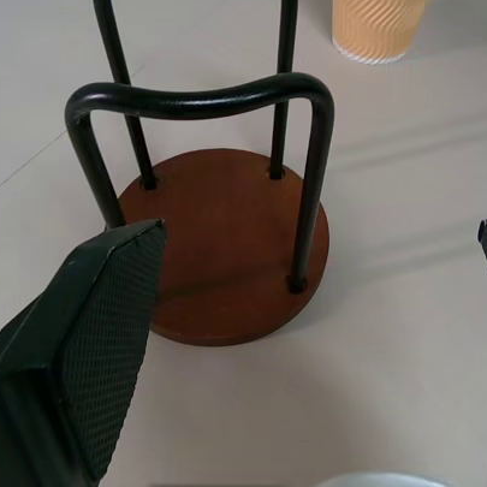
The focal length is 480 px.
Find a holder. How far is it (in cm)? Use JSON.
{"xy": [229, 203], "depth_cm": 23.3}
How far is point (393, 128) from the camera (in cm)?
28.1
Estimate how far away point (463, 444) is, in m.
0.176
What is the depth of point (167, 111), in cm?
10.6
